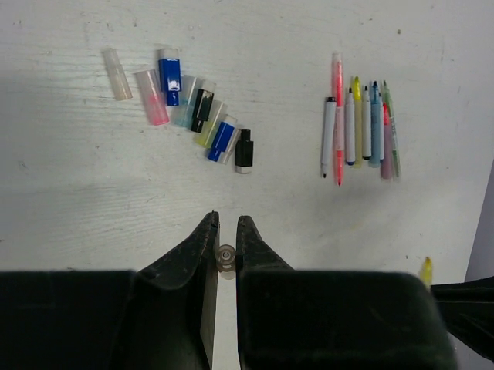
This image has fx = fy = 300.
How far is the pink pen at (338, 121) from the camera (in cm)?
33.0
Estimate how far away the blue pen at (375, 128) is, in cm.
37.0
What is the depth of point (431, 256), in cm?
55.6
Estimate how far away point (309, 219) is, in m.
0.35
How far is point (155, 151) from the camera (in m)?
0.24
